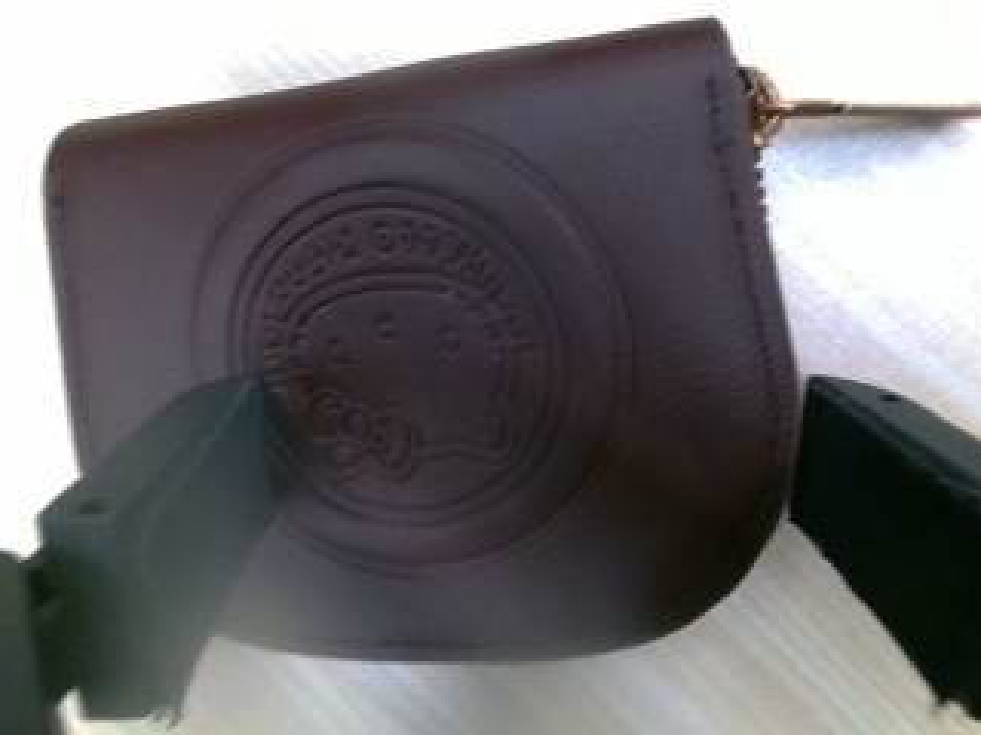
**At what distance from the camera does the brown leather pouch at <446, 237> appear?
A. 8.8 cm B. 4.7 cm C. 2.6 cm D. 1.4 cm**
A

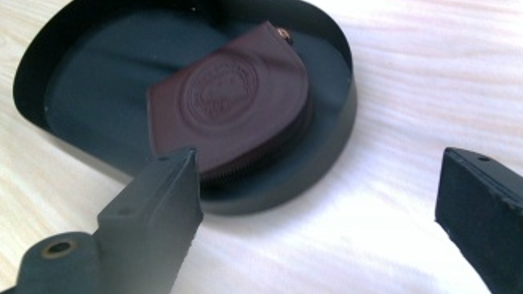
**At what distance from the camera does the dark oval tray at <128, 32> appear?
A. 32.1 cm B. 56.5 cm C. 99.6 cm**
A

